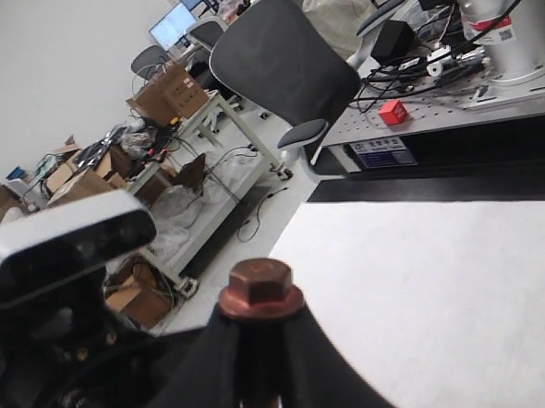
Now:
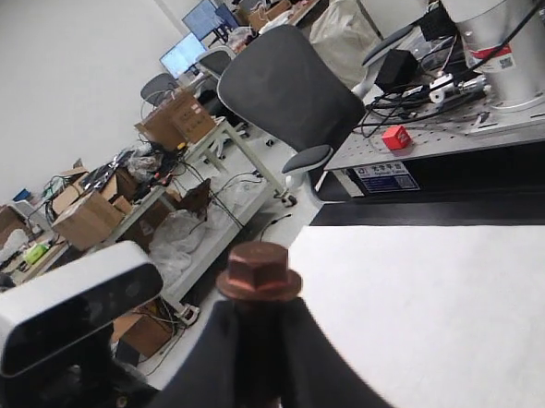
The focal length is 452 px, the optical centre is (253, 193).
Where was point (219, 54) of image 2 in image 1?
[210, 24]
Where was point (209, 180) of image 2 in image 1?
[204, 155]
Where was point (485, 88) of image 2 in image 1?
[484, 60]
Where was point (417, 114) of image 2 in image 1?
[415, 88]
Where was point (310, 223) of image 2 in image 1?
[307, 200]
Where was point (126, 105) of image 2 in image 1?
[116, 79]
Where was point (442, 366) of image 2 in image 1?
[441, 342]
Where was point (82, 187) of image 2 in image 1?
[76, 165]
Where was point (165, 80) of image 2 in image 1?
[156, 53]
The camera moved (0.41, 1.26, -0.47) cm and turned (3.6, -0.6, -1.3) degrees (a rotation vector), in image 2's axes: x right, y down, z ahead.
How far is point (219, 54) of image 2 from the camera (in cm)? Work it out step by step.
In image 1: (210, 24)
Lens distortion: small
Corrected for the turn = (210, 24) rotated by (-3.6, 0.6, 1.3) degrees = (219, 55)
Parallax in y = 55 - 54 = 1 px, too small to triangulate
Estimated depth ≈ 315.7 cm
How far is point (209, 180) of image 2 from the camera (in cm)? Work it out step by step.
In image 1: (204, 155)
Lens distortion: small
Corrected for the turn = (204, 155) rotated by (-3.6, 0.6, 1.3) degrees = (209, 182)
Parallax in y = 182 - 180 = 2 px, too small to triangulate
Estimated depth ≈ 308.2 cm
